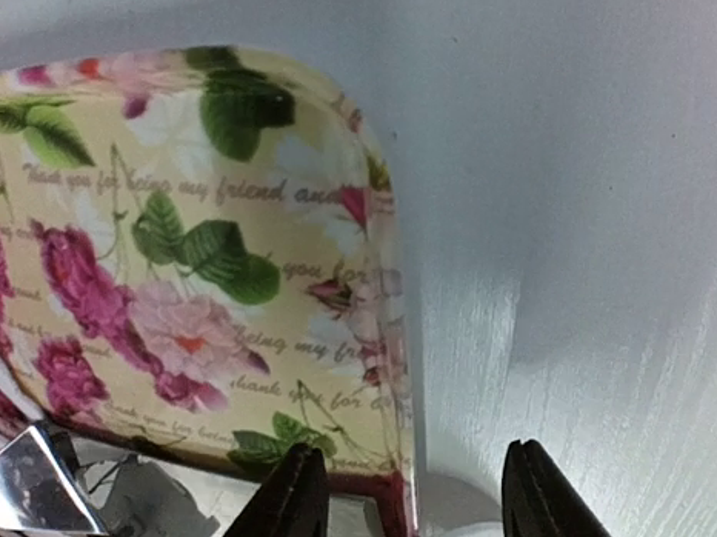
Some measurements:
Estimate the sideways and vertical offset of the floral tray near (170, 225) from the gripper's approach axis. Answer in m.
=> Left by 0.056 meters, up by 0.035 meters
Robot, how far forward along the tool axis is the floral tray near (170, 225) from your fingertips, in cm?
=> Approximately 3.0 centimeters
